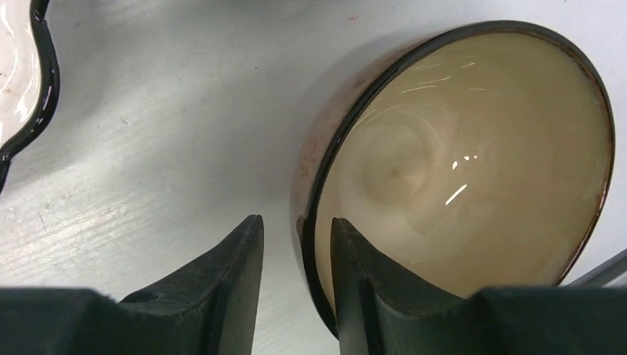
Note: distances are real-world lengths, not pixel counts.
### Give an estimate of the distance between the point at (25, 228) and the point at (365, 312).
Roughly 144 mm

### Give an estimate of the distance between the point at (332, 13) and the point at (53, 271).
Roughly 157 mm

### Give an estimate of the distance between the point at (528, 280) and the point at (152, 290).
Roughly 159 mm

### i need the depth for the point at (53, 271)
Roughly 157 mm

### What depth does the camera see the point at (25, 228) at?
Roughly 148 mm

